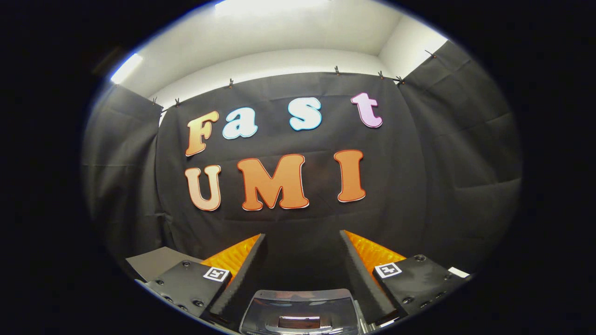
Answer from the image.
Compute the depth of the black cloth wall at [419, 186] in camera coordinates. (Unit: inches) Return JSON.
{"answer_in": 30.1}
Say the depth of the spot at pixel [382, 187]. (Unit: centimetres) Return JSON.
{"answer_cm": 78.1}
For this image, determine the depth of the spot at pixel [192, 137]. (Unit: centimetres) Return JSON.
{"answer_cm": 87.0}
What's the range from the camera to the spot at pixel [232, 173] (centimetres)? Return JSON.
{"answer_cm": 82.1}
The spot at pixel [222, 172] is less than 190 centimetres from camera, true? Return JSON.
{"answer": true}
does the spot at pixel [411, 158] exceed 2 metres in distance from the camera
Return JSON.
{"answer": false}
